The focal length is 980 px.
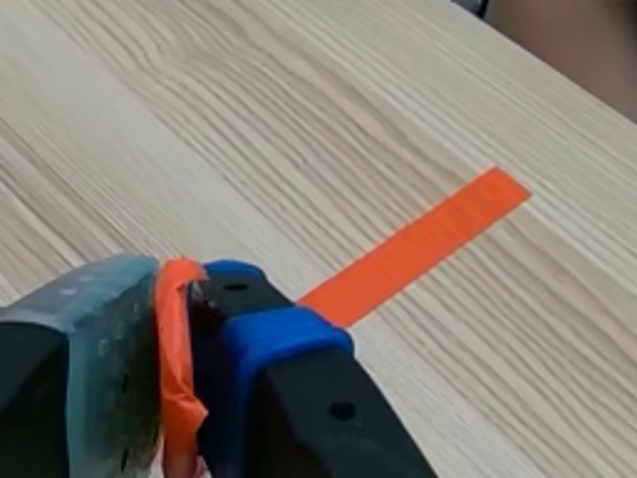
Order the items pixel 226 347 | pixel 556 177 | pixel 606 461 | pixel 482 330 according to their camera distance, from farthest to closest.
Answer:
1. pixel 556 177
2. pixel 482 330
3. pixel 606 461
4. pixel 226 347

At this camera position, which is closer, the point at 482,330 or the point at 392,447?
the point at 392,447

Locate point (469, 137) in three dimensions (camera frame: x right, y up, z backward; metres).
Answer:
(0.062, 0.042, -0.405)

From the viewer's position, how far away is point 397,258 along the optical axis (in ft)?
1.193

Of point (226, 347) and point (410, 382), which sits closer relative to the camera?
point (226, 347)

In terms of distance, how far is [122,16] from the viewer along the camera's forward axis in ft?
1.456

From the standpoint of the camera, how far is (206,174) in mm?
386

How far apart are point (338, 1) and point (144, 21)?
0.090 meters

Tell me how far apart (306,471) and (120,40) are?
0.374 meters

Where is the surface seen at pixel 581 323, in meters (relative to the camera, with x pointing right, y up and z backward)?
(0.093, -0.030, -0.350)

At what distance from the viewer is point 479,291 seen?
356mm

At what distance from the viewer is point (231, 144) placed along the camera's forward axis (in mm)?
396

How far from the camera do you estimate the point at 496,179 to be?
391 millimetres

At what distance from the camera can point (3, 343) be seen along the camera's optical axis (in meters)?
0.097

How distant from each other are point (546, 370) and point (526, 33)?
29.6 cm

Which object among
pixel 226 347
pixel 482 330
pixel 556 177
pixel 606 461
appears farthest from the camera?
pixel 556 177

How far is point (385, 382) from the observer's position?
33.0 centimetres

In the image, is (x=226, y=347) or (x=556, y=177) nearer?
(x=226, y=347)

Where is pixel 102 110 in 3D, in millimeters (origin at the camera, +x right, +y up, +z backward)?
(-91, 54, -405)

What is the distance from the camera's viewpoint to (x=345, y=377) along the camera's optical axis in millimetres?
96

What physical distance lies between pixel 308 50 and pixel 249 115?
1.91 inches

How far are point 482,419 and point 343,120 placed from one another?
5.71 inches

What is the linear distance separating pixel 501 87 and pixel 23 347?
0.354 metres
